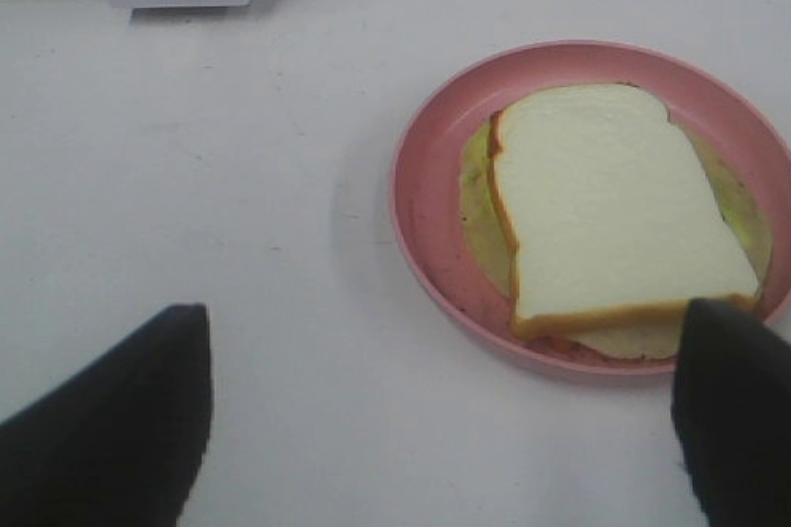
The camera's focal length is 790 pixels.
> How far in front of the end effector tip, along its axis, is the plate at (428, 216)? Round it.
28 centimetres
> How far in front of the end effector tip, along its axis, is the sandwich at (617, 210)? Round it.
23 centimetres
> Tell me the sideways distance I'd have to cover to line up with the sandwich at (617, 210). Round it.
9 centimetres right
